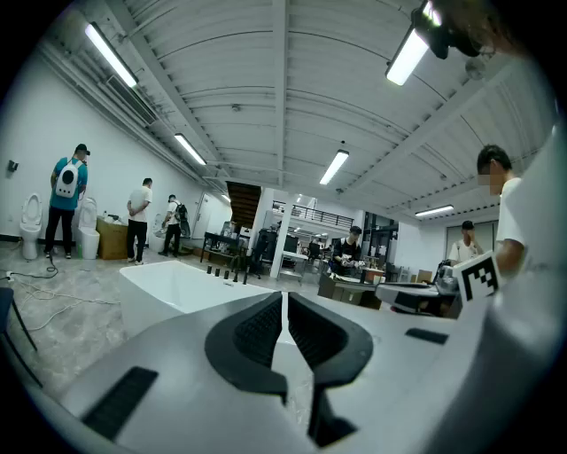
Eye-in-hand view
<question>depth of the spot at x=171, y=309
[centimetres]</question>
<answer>61.2</answer>
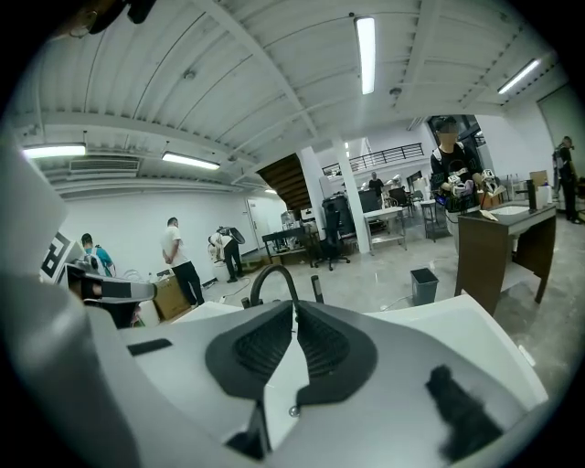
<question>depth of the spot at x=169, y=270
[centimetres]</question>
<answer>229.4</answer>
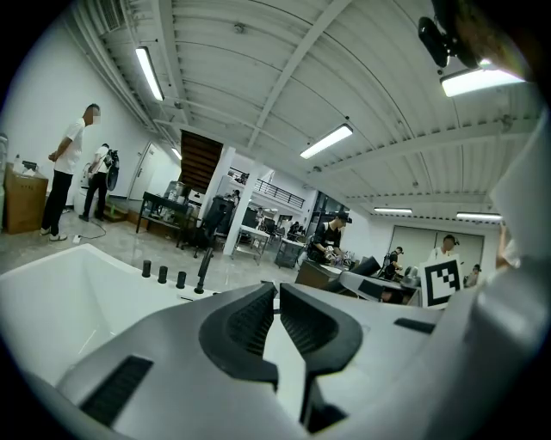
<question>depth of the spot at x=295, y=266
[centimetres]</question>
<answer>398.7</answer>
